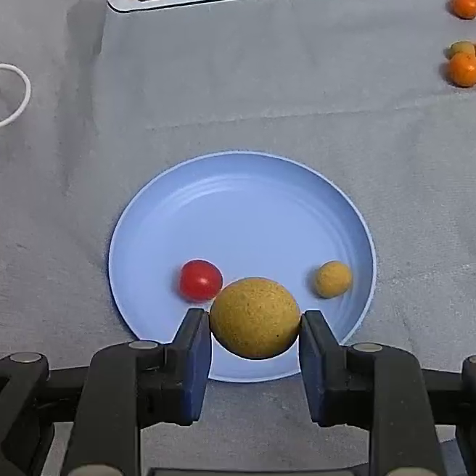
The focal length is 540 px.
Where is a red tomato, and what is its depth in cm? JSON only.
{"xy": [202, 281], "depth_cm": 38.3}
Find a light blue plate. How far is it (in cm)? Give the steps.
Position in the image: (250, 212)
Edge pixels: (110, 246), (373, 246)
Span in the image = 373 - 110 = 263 px
Physical span ≈ 20.1 cm
Depth = focal length · physical span / span in the image = 540 · 20.1 / 263 = 41.3 cm
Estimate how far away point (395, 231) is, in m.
0.450
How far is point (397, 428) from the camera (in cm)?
7.3
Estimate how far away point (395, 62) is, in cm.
58.1
